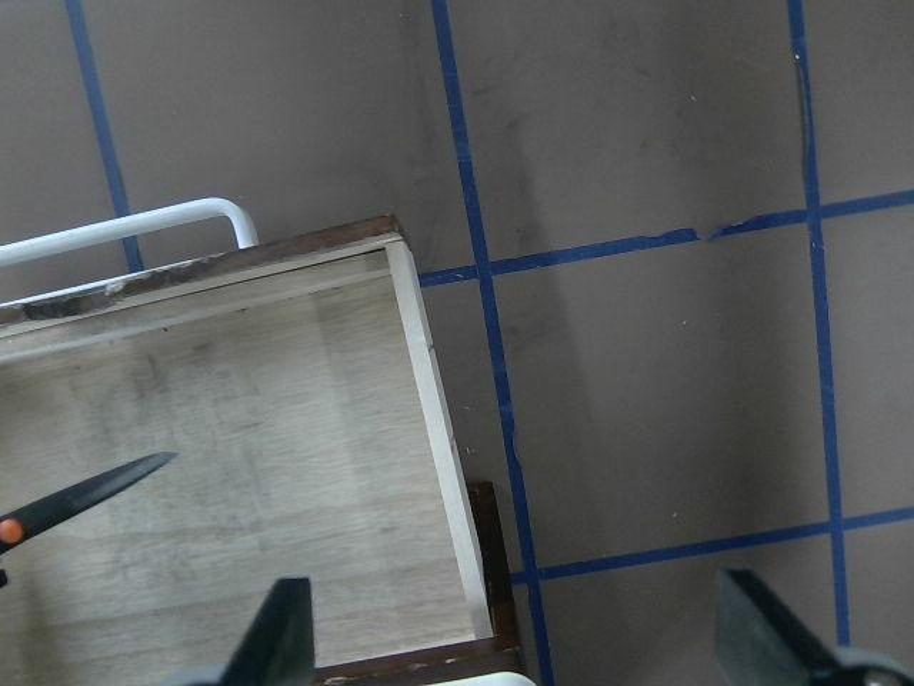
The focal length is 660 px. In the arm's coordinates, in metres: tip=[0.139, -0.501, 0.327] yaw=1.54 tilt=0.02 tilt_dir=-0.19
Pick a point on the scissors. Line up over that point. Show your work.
Scissors: at (20, 525)
Where the gripper would land: (479, 371)
Offset right in the image ≈ -0.200 m
Offset up in the image ≈ -0.030 m
Image right, in the arm's axes = (cos(yaw), sin(yaw)) = (cos(1.54), sin(1.54)) = (0.031, 1.000)
Image up, in the arm's axes = (-sin(yaw), cos(yaw)) = (-1.000, 0.031)
Move = offset right × image right + offset up × image up = -0.200 × (0.031, 1.000) + (-0.030) × (-1.000, 0.031) = (0.024, -0.201) m
New position = tip + move = (0.139, -0.501) + (0.024, -0.201) = (0.163, -0.702) m
Distance to move = √(0.024² + (-0.201)²) = 0.202 m
Lined up before moving (within 0.02 m)? 0.202 ≥ 0.02, so no
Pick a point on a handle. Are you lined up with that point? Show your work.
Handle: at (207, 207)
Where the gripper would land: (479, 371)
Offset right in the image ≈ -0.140 m
Offset up in the image ≈ 0.107 m
Image right, in the arm's axes = (cos(yaw), sin(yaw)) = (cos(1.54), sin(1.54)) = (0.031, 1.000)
Image up, in the arm's axes = (-sin(yaw), cos(yaw)) = (-1.000, 0.031)
Move = offset right × image right + offset up × image up = -0.140 × (0.031, 1.000) + 0.107 × (-1.000, 0.031) = (-0.111, -0.137) m
New position = tip + move = (0.139, -0.501) + (-0.111, -0.137) = (0.028, -0.638) m
Distance to move = √((-0.111)² + (-0.137)²) = 0.176 m
Lined up (within 0.02 m)? 0.176 ≥ 0.02, so no
